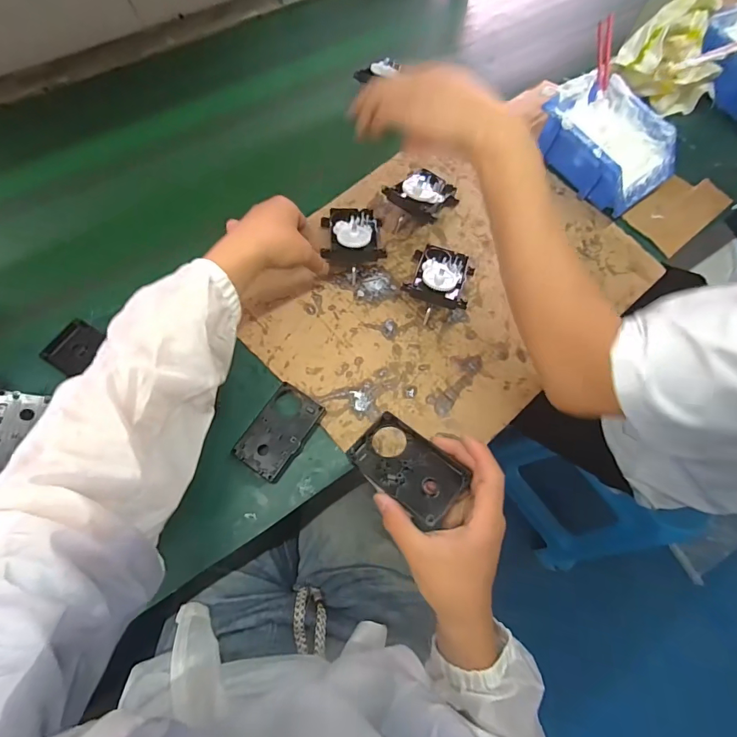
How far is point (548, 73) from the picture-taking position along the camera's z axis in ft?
2.540

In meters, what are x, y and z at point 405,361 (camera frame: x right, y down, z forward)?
(0.046, -0.009, 0.532)

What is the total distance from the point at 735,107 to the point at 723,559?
3.814 ft

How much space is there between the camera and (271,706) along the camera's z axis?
1.334 feet

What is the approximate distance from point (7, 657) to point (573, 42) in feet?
3.475

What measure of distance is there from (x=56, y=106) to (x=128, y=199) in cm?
27.3

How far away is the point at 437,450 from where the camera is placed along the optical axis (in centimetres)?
39.5

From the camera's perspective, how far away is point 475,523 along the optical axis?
0.342 m

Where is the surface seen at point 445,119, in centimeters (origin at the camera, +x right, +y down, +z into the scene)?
(7.3, -23.7, 40.5)

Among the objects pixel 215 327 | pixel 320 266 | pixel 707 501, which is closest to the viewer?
pixel 215 327

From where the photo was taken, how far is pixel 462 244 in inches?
23.63

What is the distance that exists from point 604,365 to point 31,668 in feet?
1.410

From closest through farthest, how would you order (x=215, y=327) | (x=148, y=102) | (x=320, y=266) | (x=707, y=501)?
(x=215, y=327) → (x=320, y=266) → (x=707, y=501) → (x=148, y=102)

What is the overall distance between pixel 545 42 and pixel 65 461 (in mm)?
964

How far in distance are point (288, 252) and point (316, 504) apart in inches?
15.84

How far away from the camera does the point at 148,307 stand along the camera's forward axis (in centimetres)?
35.9

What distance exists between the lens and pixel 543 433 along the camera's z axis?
36.13 inches

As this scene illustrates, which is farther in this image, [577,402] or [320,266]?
[320,266]

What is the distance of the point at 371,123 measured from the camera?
17.52 inches

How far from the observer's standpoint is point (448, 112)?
0.401m

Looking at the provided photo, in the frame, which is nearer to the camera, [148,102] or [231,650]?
[231,650]

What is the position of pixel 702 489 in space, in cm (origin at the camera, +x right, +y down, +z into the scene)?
(45.4, 16.4, 58.0)

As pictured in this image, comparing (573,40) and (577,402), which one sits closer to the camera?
(577,402)
